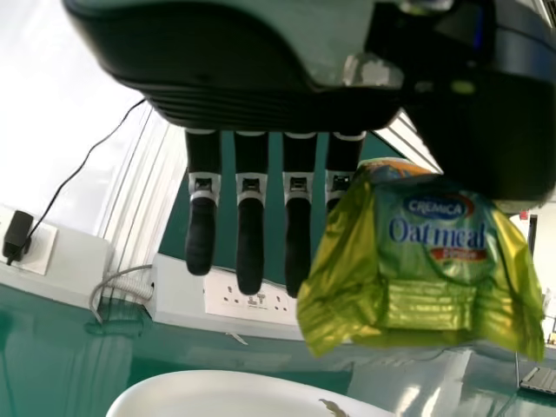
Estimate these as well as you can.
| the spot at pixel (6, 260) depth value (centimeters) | 32.6 |
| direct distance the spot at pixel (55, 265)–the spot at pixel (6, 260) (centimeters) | 6.7 |
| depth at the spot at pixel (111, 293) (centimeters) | 44.4 |
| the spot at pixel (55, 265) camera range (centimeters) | 37.9 |
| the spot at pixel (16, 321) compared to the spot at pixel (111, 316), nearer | spot at pixel (16, 321) |
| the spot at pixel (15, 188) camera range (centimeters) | 40.5 |
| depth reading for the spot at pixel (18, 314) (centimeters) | 30.5 |
